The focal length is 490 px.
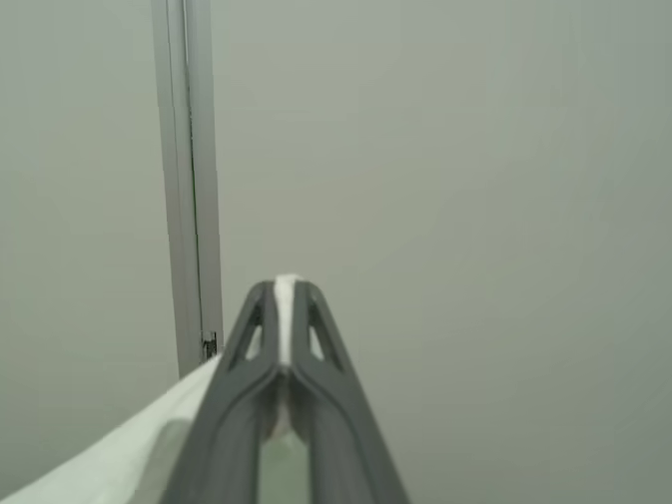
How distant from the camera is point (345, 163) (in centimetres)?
63.1

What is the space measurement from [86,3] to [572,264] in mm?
701

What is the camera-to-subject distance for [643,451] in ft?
2.366

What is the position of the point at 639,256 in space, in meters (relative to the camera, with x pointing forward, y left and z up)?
(0.659, -0.390, -0.007)

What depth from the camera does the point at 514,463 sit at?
28.58 inches

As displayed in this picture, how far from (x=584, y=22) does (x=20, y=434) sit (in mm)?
966

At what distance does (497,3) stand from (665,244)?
36.9 cm

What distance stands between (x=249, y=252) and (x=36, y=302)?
0.321 metres

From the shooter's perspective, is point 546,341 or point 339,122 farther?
point 546,341

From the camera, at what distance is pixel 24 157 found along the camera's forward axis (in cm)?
62.1

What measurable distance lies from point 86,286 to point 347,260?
0.369 m

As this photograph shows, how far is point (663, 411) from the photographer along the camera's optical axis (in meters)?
0.707

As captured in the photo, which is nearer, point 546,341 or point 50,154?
point 50,154

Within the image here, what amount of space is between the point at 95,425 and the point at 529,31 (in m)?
0.800

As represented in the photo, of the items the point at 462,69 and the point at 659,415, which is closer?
the point at 462,69

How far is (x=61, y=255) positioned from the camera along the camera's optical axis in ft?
2.131

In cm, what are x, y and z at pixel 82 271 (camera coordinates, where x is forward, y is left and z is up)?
(65.5, 35.5, -2.7)

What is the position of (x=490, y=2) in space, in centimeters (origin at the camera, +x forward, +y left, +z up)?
(59.3, -17.9, 29.2)

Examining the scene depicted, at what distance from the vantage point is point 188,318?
67.7 cm

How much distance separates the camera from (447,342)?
2.245 ft

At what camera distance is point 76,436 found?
2.328ft
